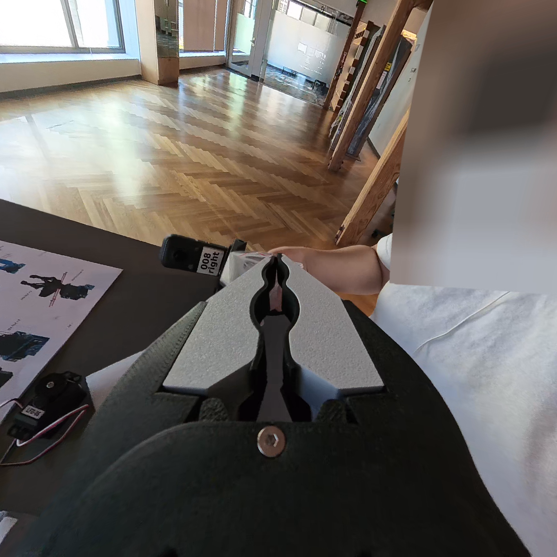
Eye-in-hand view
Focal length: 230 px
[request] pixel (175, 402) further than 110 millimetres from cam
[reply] no
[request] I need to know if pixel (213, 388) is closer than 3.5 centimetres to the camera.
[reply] no
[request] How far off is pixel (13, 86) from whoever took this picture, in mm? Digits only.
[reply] 2742
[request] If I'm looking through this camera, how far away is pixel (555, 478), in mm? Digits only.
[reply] 166
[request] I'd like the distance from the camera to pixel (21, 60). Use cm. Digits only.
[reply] 274.5
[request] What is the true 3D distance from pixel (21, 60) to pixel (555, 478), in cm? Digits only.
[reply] 492.8
